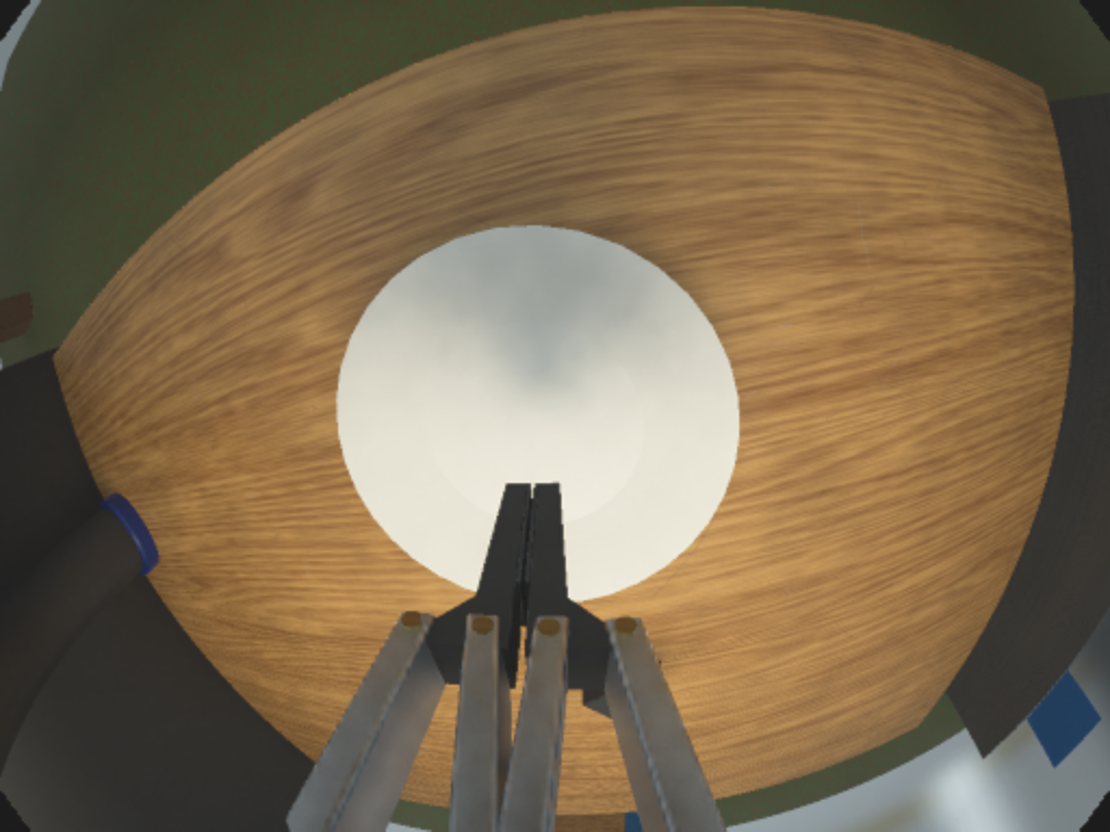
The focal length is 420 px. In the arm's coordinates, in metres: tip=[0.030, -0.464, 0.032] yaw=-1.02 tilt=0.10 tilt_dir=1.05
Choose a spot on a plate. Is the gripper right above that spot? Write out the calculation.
Plate: pixel (538, 404)
Spot straight below the gripper: (549, 434)
Offset right in the picture ≈ -0.005 m
Offset up in the picture ≈ 0.015 m
Picture right, in the arm's axes = (cos(yaw), sin(yaw)) = (cos(-1.02), sin(-1.02)) = (0.523, -0.852)
Picture up, in the arm's axes = (-sin(yaw), cos(yaw)) = (0.852, 0.523)
Move = offset right * picture right + offset up * picture up = -0.005 * (0.523, -0.852) + 0.015 * (0.852, 0.523) = (0.010, 0.012) m
New position = tip + move = (0.030, -0.464) + (0.010, 0.012) = (0.040, -0.452) m
Distance to move = sqrt(0.010^2 + 0.012^2) = 0.016 m
Lined up (within 0.02 m)? 0.016 < 0.02, so yes
